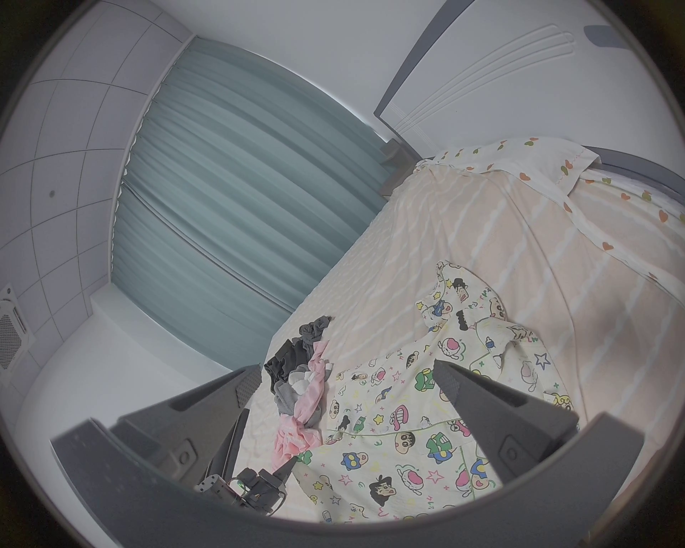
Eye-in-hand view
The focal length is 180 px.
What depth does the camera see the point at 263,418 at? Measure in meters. 0.784 m
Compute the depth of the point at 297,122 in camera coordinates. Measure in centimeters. 115.7 cm
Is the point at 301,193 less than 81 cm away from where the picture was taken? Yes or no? no
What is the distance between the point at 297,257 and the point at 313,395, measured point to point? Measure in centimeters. 124.8 cm
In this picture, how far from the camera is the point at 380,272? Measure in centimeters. 69.6 cm
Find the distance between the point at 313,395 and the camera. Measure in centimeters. 51.1 cm
